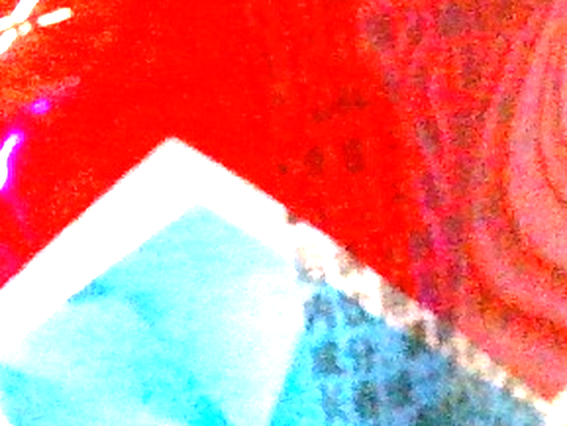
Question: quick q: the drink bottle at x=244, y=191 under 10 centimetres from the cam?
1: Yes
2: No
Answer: 1

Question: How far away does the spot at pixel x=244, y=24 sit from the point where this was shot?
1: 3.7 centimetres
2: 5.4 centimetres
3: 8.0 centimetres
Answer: 2

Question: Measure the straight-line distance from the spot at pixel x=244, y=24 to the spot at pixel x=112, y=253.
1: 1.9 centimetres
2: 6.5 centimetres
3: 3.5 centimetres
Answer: 1

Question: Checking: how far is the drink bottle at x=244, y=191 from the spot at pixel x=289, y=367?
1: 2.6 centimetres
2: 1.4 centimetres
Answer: 2

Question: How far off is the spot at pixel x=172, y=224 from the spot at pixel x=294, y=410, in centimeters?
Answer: 1.7 centimetres.

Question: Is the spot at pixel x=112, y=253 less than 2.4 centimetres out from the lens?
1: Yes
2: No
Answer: 2

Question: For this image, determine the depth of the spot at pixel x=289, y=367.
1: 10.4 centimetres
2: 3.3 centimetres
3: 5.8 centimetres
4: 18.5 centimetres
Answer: 3

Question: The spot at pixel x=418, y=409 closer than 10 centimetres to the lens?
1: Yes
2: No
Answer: 1

